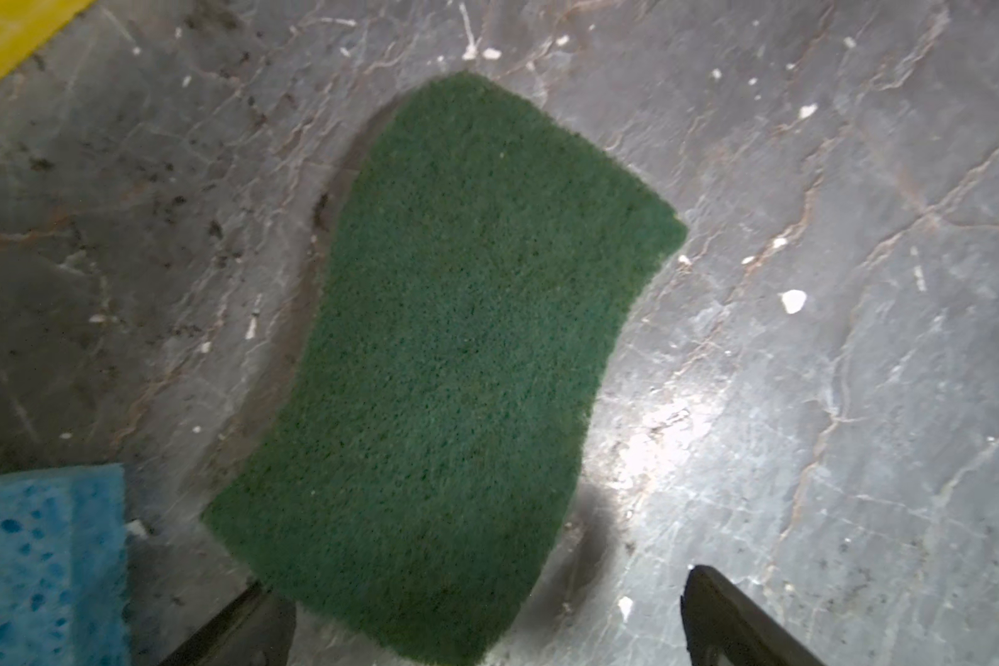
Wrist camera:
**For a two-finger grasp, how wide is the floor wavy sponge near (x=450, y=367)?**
Probably around 3.3 inches.

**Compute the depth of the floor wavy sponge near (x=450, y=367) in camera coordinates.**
It's 4.3 inches away.

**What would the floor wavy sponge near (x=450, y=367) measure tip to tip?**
That's around 5.4 inches.

